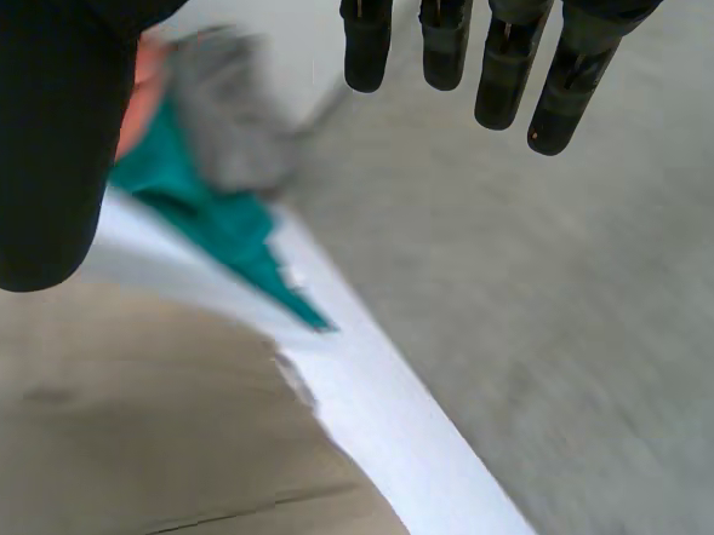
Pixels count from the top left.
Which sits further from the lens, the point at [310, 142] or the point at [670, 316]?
point at [310, 142]
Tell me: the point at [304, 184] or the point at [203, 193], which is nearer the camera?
point at [203, 193]
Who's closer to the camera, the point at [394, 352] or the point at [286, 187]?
point at [394, 352]
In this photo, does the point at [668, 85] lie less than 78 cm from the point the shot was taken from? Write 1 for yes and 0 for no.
1
